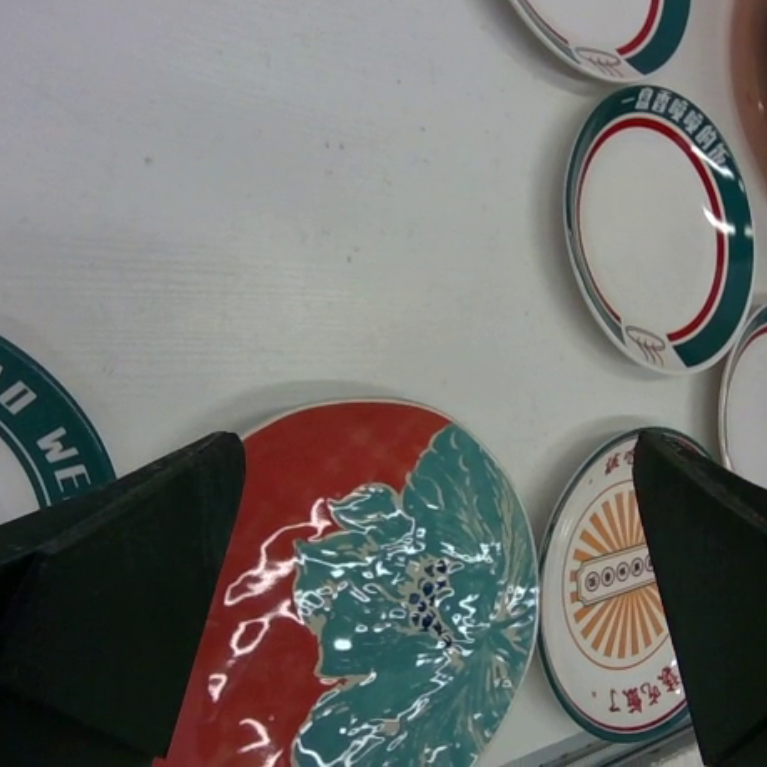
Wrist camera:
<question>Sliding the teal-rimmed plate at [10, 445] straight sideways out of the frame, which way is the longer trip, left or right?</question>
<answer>Right.</answer>
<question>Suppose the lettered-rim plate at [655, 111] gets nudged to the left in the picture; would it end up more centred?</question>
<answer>Yes.</answer>
